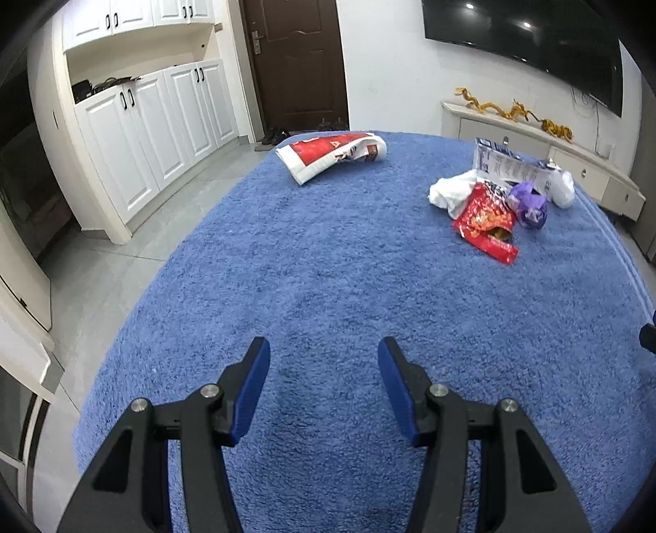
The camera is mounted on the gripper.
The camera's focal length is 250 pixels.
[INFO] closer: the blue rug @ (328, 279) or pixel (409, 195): the blue rug @ (328, 279)
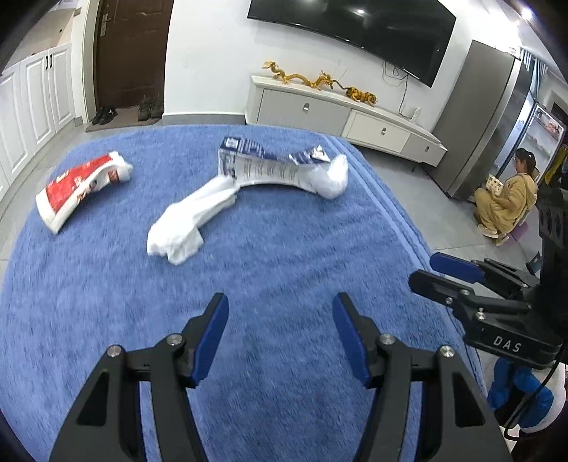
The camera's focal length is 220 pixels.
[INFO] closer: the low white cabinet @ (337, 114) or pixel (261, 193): pixel (261, 193)
